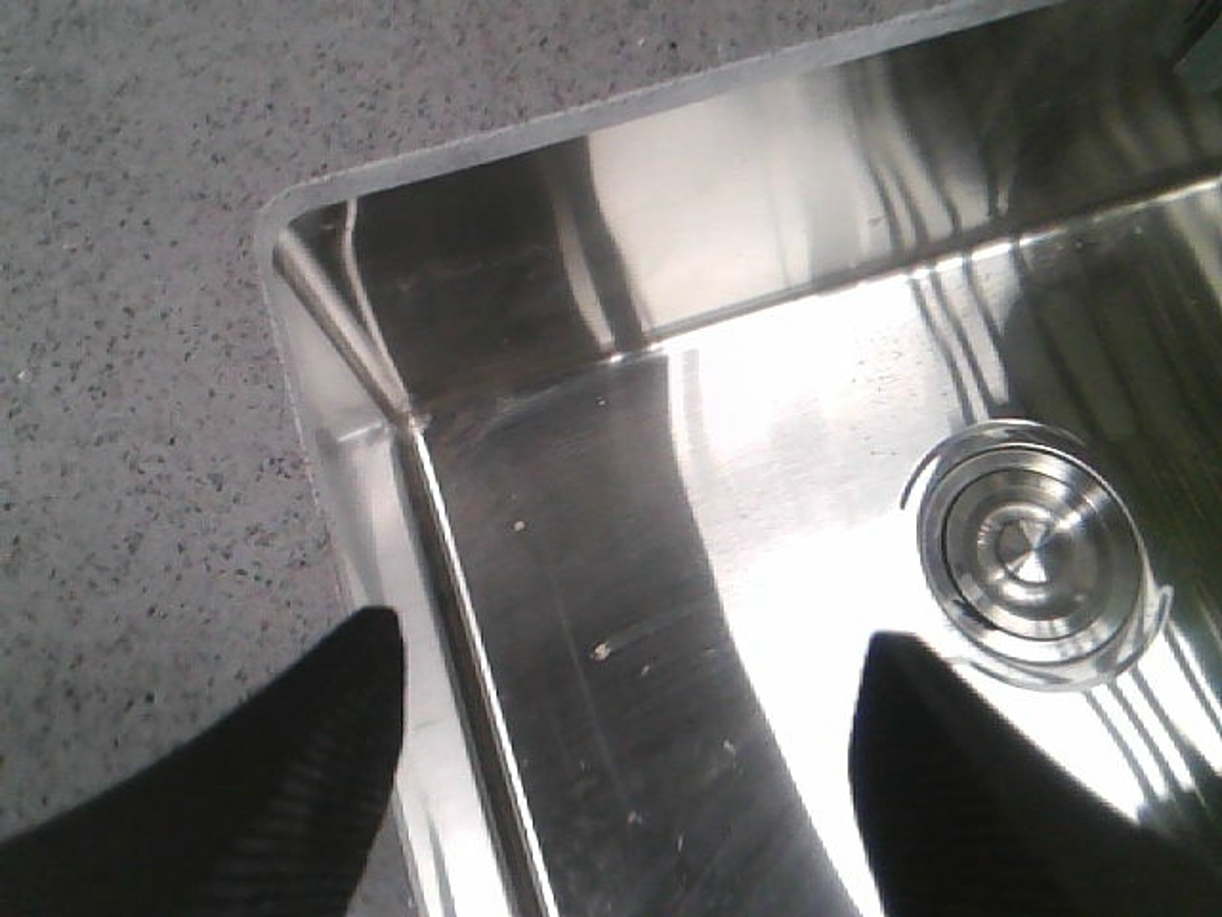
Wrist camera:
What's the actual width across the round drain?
10.8 cm.
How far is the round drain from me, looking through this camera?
46.0 cm.
